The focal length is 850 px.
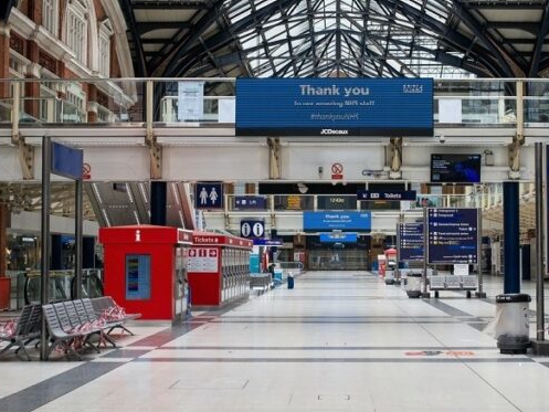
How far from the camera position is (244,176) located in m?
20.5

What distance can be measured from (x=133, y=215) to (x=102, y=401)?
23600 mm

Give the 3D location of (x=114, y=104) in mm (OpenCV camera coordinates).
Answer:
(-3898, -2485, 21115)

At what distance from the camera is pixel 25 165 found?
20390 mm

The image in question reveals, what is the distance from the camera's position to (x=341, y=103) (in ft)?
62.4

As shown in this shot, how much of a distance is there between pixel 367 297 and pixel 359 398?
22.7 meters

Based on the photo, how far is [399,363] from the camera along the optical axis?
476 inches

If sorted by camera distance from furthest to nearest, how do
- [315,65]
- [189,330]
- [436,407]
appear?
[315,65] → [189,330] → [436,407]

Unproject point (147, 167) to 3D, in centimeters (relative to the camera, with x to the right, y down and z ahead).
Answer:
(-304, -93, 2070)

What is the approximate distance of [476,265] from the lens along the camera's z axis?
3084 centimetres

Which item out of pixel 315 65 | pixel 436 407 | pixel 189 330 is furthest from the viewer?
pixel 315 65

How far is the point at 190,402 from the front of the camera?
353 inches

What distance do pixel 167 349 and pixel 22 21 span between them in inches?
824

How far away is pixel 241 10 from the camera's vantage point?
156 ft

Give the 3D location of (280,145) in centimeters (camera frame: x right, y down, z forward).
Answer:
(14, -146, 2041)

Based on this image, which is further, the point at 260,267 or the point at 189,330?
the point at 260,267

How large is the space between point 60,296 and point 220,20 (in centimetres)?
2671

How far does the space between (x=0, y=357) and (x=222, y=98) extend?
900 cm

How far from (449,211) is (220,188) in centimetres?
896

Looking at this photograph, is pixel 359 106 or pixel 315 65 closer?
pixel 359 106

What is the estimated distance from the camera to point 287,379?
34.7 ft

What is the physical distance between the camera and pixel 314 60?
65630 mm

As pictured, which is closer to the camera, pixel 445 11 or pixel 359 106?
pixel 359 106
